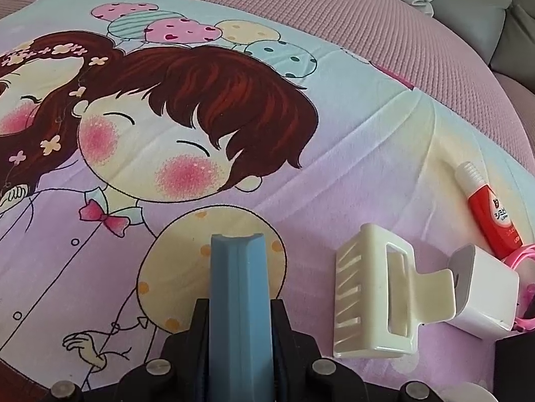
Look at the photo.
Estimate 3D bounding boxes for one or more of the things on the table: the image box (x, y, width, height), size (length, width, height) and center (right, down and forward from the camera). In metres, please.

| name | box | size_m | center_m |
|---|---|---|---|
| cream plastic holder | [334, 224, 122, 134] | [0.050, 0.049, 0.028] | [0.054, 0.042, 0.121] |

